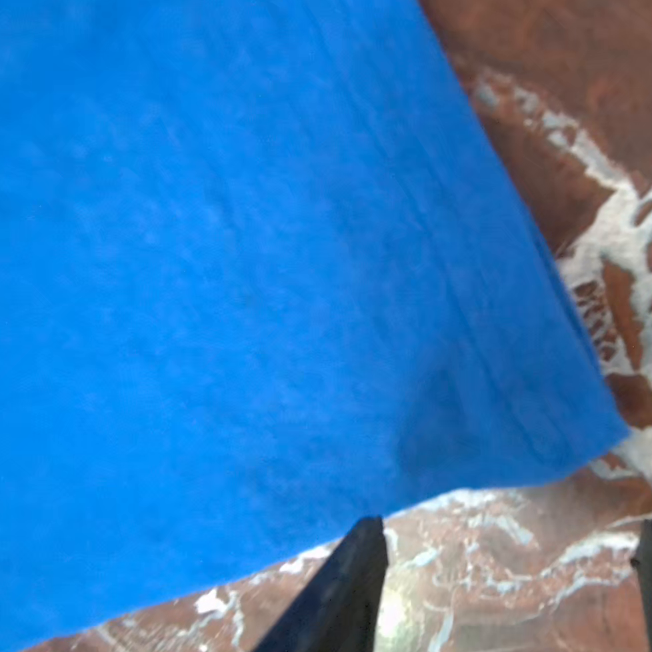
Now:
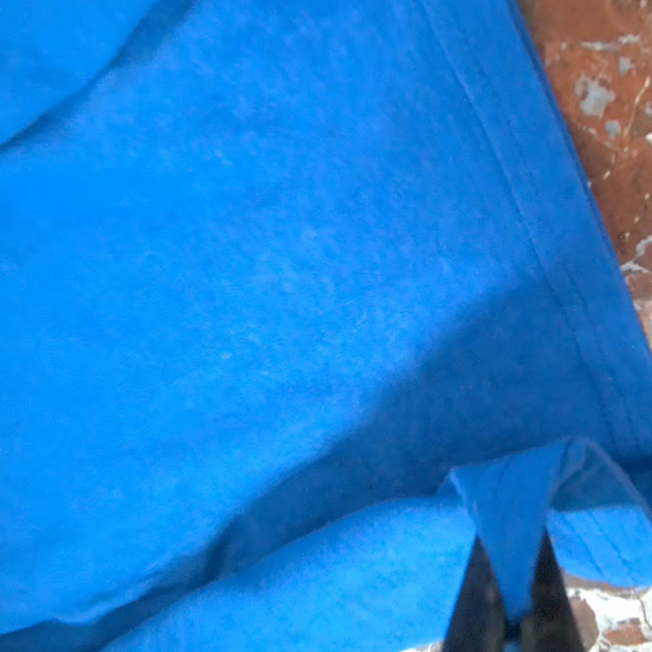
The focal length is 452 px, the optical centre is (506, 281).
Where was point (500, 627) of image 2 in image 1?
on the gripper
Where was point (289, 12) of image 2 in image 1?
out of view
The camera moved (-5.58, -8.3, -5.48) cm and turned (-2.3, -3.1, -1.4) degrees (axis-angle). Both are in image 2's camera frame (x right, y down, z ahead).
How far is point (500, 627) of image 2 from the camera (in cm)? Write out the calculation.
Same point in image 1: it moves with the camera, so can't triangulate
Estimated depth: about 6.6 cm
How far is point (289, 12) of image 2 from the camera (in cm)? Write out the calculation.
Same point in image 1: out of view, so can't triangulate
Estimated depth: about 11.4 cm
